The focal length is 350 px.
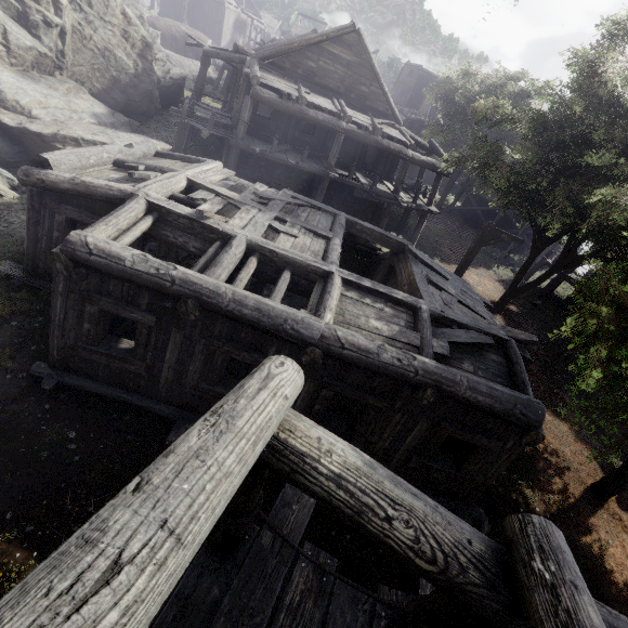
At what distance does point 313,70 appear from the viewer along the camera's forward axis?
675 inches

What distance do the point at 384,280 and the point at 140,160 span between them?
8.70m

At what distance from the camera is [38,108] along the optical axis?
12601mm

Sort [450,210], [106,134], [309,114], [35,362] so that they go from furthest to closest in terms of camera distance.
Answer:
[450,210] → [309,114] → [106,134] → [35,362]

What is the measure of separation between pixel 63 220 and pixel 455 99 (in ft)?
95.9

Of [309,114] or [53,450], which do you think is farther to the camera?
[309,114]

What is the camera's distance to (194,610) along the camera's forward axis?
11.6 ft

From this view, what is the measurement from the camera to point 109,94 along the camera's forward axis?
18.7m

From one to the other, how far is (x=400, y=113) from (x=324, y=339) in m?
43.4

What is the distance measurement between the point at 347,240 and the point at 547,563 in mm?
13562

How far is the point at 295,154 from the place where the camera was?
58.6ft

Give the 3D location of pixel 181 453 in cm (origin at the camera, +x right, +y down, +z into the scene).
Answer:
(-63, 66, 169)

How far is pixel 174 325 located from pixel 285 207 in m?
5.76

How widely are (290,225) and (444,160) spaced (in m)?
14.1

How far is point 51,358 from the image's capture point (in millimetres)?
6819

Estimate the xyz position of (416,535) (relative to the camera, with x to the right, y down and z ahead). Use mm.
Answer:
(752, 1612, 2531)

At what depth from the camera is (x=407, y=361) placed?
6.09 m

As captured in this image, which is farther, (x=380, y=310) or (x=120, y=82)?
(x=120, y=82)

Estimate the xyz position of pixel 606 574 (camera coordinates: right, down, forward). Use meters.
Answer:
(7.19, 6.37, 8.36)

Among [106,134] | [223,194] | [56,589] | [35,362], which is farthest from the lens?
[106,134]

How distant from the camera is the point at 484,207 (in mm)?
30716

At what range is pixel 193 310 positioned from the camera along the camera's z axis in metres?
5.97
